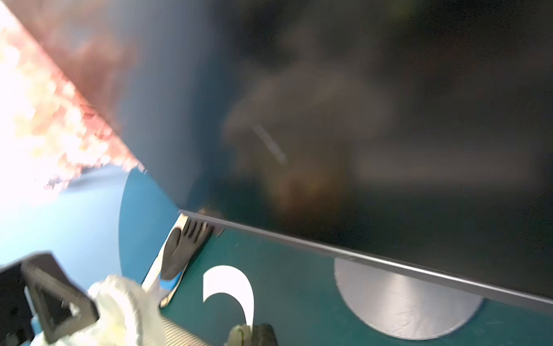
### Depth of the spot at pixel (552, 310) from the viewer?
19.6 cm

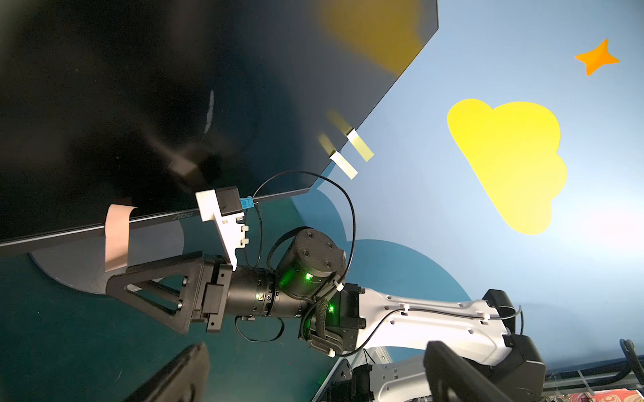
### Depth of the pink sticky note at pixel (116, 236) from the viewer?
21.2 cm

